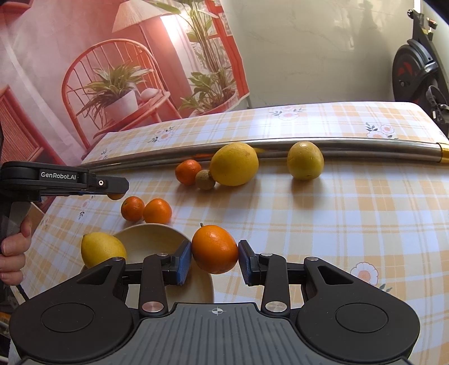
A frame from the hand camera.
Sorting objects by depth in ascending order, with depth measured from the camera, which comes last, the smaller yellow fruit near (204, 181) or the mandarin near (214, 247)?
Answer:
the smaller yellow fruit
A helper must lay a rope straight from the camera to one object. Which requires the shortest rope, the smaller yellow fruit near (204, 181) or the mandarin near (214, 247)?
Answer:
the mandarin
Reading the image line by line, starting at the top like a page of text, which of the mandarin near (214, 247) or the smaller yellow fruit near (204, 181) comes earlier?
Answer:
the smaller yellow fruit
